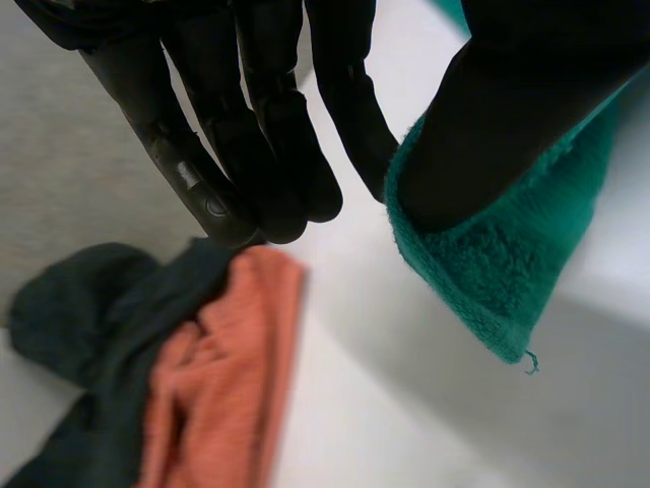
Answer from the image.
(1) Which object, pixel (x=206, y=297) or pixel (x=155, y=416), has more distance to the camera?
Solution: Pixel (x=206, y=297).
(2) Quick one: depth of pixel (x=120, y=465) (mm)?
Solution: Approx. 288 mm.
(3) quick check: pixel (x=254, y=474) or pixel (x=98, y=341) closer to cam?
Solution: Pixel (x=254, y=474).
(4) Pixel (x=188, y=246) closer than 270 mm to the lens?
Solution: No.
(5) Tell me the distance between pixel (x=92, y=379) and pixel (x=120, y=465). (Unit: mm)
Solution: Approx. 156 mm.
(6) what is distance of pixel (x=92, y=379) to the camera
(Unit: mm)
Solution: Approx. 412 mm.
